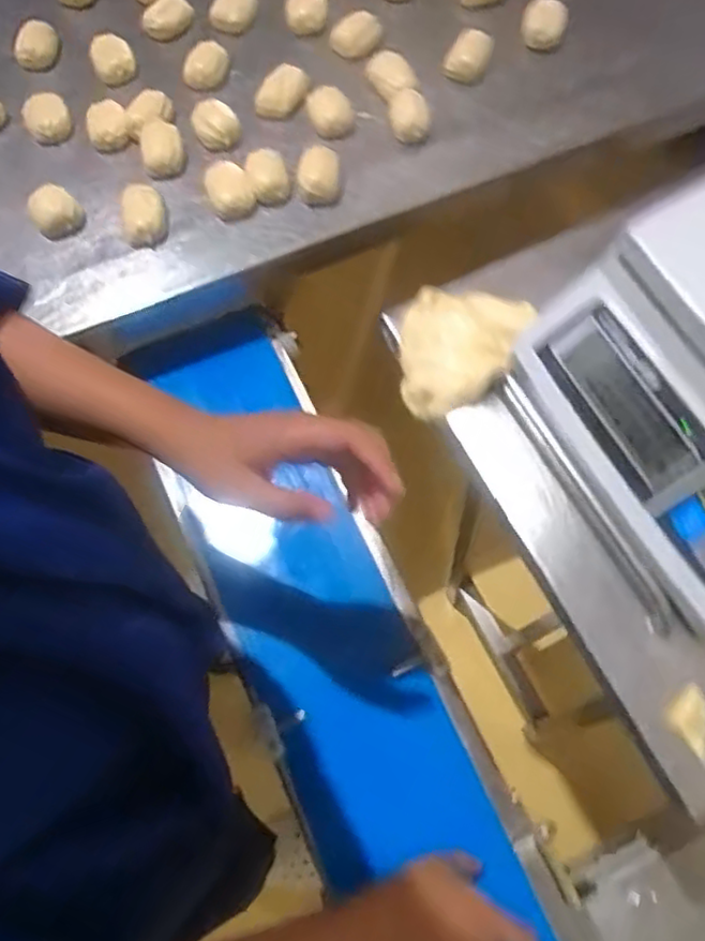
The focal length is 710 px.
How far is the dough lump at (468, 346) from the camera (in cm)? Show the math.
Opposite edges: (400, 320), (535, 320)
True size ≈ 10.7 cm
Size in pixels = 535 − 400 = 135 px
Distance = focal length × true size ÷ size in pixels = 710 × 10.7 ÷ 135 = 56.3 cm
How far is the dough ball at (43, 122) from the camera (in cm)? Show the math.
Opposite edges: (47, 92), (47, 145)
True size ≈ 6.1 cm
Size in pixels = 145 − 92 = 53 px
Distance = focal length × true size ÷ size in pixels = 710 × 6.1 ÷ 53 = 81.7 cm
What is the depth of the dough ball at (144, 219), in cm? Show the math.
Opposite edges: (144, 184), (144, 248)
True size ≈ 6.6 cm
Size in pixels = 248 − 184 = 64 px
Distance = focal length × true size ÷ size in pixels = 710 × 6.6 ÷ 64 = 73.2 cm
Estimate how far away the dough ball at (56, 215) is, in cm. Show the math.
Opposite edges: (36, 188), (73, 235)
True size ≈ 6.2 cm
Size in pixels = √((73 − 36)² + (235 − 188)²) = 60 px
Distance = focal length × true size ÷ size in pixels = 710 × 6.2 ÷ 60 = 73.4 cm
